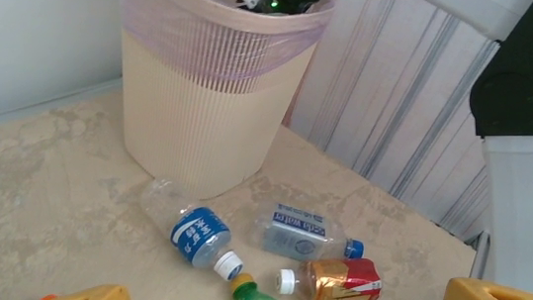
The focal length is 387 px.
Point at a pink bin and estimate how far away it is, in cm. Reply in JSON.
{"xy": [205, 110], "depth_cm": 47.1}
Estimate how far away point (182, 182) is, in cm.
55.8
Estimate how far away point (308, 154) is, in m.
0.766
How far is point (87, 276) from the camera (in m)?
0.442
